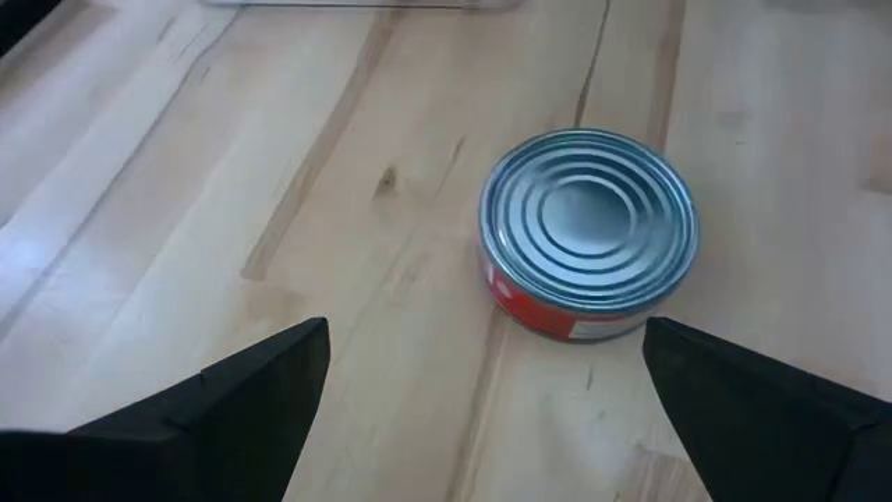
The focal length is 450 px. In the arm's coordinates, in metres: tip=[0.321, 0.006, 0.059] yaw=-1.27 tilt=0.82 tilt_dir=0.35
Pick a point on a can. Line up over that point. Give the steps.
Can: at (588, 230)
Spot straight below the gripper: (486, 392)
Offset right in the picture ≈ 0.040 m
Offset up in the picture ≈ 0.054 m
Picture right, in the arm's axes = (cos(yaw), sin(yaw)) = (cos(-1.27), sin(-1.27)) = (0.296, -0.955)
Picture up, in the arm's axes = (-sin(yaw), cos(yaw)) = (0.955, 0.296)
Move = offset right × picture right + offset up × picture up = 0.040 × (0.296, -0.955) + 0.054 × (0.955, 0.296) = (0.063, -0.022) m
New position = tip + move = (0.321, 0.006) + (0.063, -0.022) = (0.384, -0.016) m
Length of the move = √(0.063² + (-0.022)²) = 0.067 m
Lined up before the move (within 0.02 m)? 0.067 ≥ 0.02, so no
